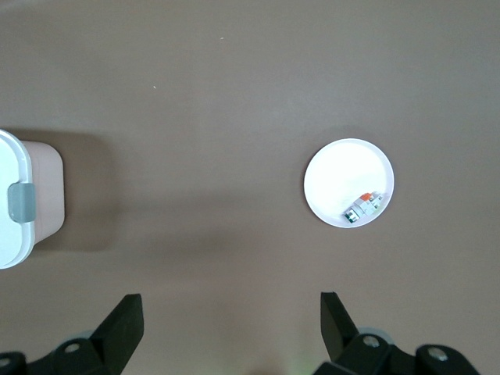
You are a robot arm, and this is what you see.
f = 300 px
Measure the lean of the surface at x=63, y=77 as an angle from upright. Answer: 90°
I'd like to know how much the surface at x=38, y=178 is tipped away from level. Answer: 74°
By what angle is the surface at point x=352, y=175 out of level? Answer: 1°
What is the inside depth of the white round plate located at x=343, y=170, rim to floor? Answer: 12 mm
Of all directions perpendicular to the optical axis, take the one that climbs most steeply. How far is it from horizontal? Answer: 8°
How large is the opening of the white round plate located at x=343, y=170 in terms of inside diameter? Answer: 174 mm
